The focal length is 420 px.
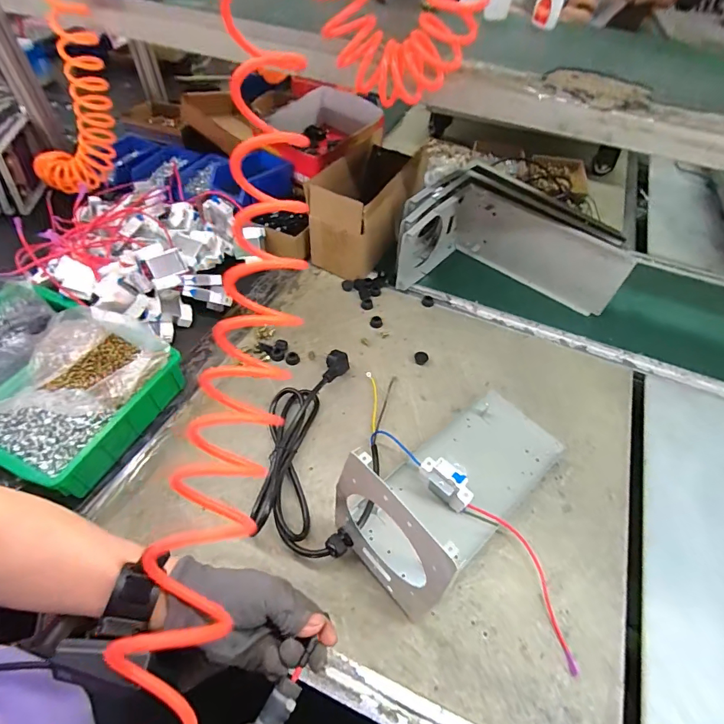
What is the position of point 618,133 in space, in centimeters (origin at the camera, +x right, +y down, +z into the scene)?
(33.9, -30.1, 55.2)

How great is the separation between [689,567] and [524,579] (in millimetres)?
251

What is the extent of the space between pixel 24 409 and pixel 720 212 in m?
1.556

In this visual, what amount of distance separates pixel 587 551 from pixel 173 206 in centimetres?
96.1

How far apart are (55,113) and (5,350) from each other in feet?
2.254

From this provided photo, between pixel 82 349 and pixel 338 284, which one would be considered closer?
pixel 82 349

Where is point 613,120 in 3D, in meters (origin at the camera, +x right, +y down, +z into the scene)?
(0.327, -0.314, 0.543)

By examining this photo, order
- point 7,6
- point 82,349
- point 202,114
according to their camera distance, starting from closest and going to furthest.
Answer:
point 82,349 < point 7,6 < point 202,114

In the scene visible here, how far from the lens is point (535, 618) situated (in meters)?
0.527

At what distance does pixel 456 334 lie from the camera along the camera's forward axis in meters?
0.816

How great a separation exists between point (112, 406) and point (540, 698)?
0.657 metres

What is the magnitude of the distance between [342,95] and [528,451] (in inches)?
36.75

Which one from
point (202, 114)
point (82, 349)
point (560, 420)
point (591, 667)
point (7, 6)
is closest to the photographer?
point (591, 667)

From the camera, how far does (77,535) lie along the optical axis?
1.123ft

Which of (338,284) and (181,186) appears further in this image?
(181,186)

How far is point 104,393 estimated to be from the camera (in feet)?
1.977

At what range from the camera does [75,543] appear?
0.338m

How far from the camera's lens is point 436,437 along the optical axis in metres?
0.669

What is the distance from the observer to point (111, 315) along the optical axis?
644 mm

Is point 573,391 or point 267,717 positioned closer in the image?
point 267,717

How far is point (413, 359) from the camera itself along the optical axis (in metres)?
0.768

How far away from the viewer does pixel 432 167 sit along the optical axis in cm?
104.3

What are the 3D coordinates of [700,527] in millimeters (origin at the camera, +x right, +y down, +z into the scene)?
(505, 246, 625)
